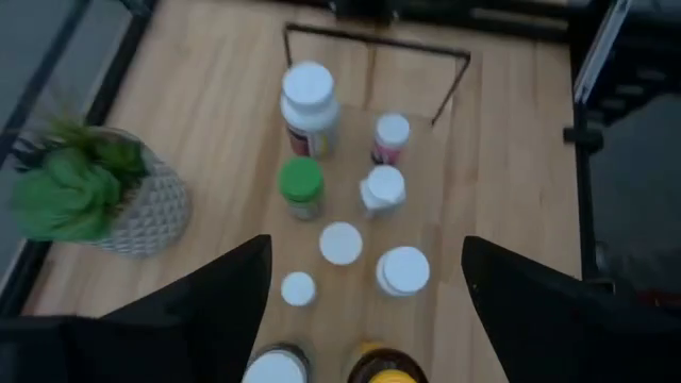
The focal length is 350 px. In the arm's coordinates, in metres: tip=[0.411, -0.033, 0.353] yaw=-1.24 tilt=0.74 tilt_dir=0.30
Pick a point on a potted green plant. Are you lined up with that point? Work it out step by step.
Potted green plant: at (92, 192)
Going straight down, the gripper lands at: (345, 315)
Offset right in the image ≈ -0.250 m
Offset up in the image ≈ 0.105 m
Image right, in the arm's axes = (cos(yaw), sin(yaw)) = (cos(-1.24), sin(-1.24)) = (0.325, -0.946)
Image up, in the arm's axes = (-sin(yaw), cos(yaw)) = (0.946, 0.325)
Move = offset right × image right + offset up × image up = -0.250 × (0.325, -0.946) + 0.105 × (0.946, 0.325) = (0.018, 0.271) m
New position = tip + move = (0.411, -0.033) + (0.018, 0.271) = (0.429, 0.238) m
Distance to move = √(0.018² + 0.271²) = 0.272 m
Lined up (within 0.02 m)? 0.272 ≥ 0.02, so no
